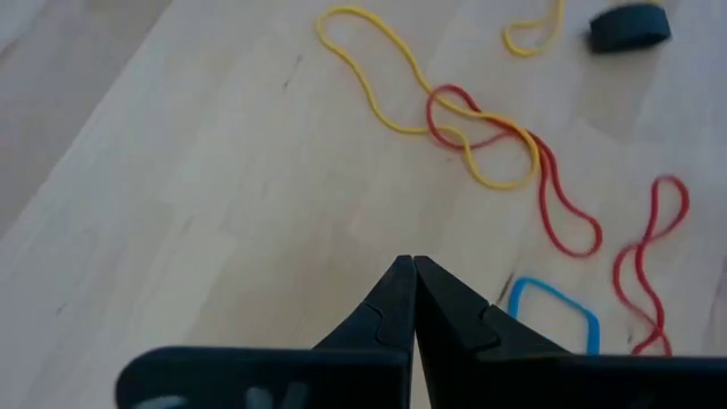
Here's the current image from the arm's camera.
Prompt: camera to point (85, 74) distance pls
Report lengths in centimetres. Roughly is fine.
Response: Approx. 18 cm

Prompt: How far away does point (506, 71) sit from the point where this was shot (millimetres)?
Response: Approx. 228 mm

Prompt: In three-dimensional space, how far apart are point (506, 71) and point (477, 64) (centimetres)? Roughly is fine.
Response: Approx. 2 cm

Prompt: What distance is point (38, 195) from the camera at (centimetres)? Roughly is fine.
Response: Approx. 17 cm

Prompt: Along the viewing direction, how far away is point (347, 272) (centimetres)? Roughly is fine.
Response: Approx. 19 cm

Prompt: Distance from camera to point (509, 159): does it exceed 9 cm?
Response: Yes

